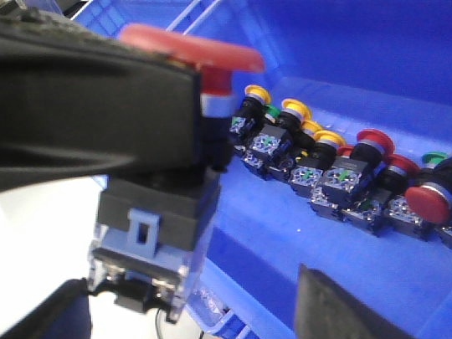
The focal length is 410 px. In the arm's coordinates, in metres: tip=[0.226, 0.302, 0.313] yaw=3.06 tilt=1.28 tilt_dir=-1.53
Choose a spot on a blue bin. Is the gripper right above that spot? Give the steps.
Blue bin: at (388, 42)
Where the gripper would land: (194, 304)
Gap right in the image ≈ 0.172 m
Gap up in the image ≈ 0.363 m
Image right, in the arm's axes = (cos(yaw), sin(yaw)) = (cos(3.06), sin(3.06)) = (-0.997, 0.082)
Image up, in the arm's axes = (-sin(yaw), cos(yaw)) = (-0.082, -0.997)
Move = gap right × image right + gap up × image up = 0.172 × (-0.997, 0.082) + 0.363 × (-0.082, -0.997) = (-0.201, -0.348) m
Target = tip + move = (0.226, 0.302) + (-0.201, -0.348) = (0.025, -0.046) m
Distance to move = √((-0.201)² + (-0.348)²) = 0.402 m
Lined up (within 0.02 m)? 0.402 ≥ 0.02, so no
